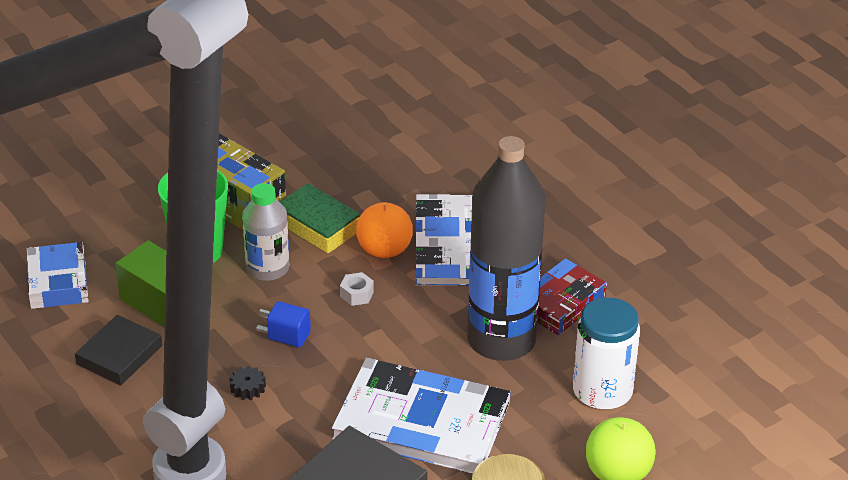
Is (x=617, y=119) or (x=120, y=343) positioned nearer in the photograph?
(x=120, y=343)

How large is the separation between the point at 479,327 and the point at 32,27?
97.6cm

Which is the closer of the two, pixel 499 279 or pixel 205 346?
pixel 205 346

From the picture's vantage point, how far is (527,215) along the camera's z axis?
2.292 metres

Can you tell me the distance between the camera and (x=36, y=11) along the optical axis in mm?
3013

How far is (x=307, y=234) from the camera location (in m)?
2.598

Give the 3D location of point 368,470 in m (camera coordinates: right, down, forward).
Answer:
(-0.063, 0.262, 2.212)

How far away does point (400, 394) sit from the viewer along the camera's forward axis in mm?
2366

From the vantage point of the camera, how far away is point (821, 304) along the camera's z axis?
8.285 feet

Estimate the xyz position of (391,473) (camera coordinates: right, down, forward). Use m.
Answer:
(-0.037, 0.265, 2.208)

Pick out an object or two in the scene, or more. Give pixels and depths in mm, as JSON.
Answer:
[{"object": "box", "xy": [566, 295], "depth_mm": 2491}, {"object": "bottle", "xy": [505, 256], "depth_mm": 2326}]

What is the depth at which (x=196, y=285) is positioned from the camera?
203.3 centimetres

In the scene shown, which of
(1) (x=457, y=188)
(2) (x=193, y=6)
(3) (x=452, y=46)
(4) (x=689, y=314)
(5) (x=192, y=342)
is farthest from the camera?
(3) (x=452, y=46)

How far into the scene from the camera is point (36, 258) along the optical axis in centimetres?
253.5

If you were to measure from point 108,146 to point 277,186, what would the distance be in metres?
0.300

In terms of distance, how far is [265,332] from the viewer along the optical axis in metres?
2.458

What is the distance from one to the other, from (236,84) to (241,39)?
11.5 cm

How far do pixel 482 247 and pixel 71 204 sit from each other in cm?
64.6
